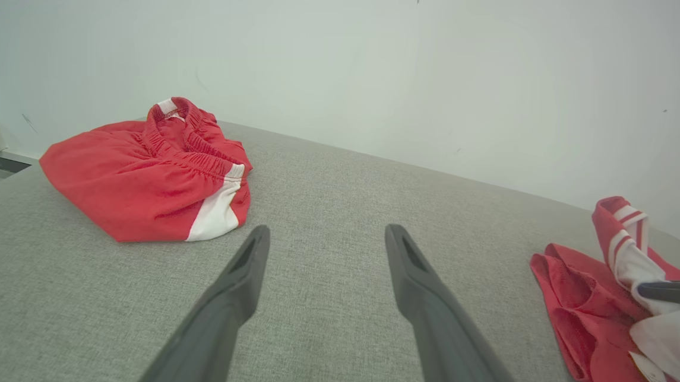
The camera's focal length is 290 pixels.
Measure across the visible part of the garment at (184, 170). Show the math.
True size ≈ 15.9 cm
Edge pixels: (83, 211), (243, 147)
Size in the image = √((243 − 83)² + (211 − 147)²) = 172 px
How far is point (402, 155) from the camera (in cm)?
64.1
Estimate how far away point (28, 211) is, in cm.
22.9
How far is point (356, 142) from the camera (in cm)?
63.6
